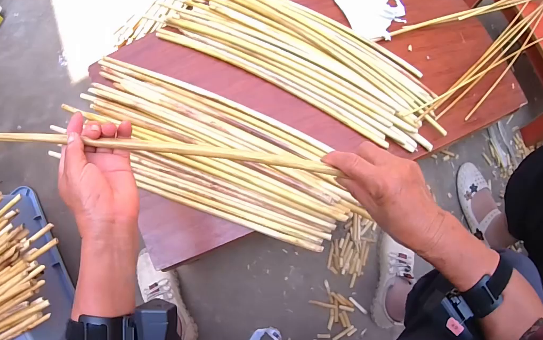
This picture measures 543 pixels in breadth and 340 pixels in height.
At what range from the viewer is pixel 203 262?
2.278ft

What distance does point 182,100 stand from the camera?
55.6 cm

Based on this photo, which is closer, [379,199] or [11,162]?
[379,199]

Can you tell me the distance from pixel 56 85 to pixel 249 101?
0.641 m

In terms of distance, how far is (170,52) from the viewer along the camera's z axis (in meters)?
0.588

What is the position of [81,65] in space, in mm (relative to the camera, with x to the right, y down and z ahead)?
(-524, -327, 805)

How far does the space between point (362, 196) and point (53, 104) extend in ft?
2.884

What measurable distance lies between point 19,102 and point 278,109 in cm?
83.3

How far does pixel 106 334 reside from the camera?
22.4cm

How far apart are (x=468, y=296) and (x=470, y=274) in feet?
0.103

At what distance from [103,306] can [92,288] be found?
0.019 m

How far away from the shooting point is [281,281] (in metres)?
0.694

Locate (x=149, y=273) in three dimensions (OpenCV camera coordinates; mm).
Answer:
(-259, 220, 643)

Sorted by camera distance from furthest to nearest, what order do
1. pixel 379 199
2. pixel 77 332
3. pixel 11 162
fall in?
pixel 11 162, pixel 379 199, pixel 77 332

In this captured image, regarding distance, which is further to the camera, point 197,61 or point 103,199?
point 197,61

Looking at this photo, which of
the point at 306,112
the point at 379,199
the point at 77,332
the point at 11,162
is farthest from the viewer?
the point at 11,162

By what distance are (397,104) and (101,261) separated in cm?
52.8

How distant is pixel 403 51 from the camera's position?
1.996 ft

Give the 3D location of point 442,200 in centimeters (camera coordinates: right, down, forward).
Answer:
(44.6, 5.7, 76.1)

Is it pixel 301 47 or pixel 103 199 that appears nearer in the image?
pixel 103 199

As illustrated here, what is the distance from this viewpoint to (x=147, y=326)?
0.239 metres

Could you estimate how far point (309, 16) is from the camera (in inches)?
23.76

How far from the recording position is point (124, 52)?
59.4cm
